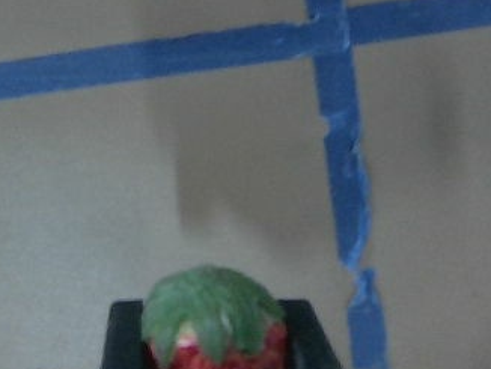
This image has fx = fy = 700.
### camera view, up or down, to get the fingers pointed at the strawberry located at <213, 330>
up

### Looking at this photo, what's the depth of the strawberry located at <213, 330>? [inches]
5.1

